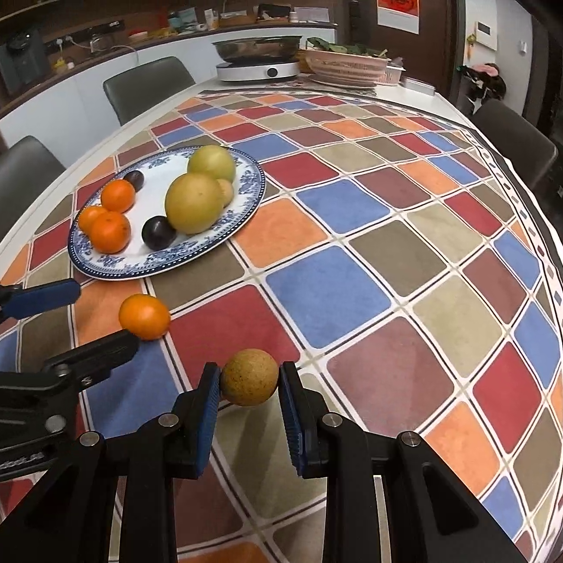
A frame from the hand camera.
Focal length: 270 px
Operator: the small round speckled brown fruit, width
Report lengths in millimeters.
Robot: 25
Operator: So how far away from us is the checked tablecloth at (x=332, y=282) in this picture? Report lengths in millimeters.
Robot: 185
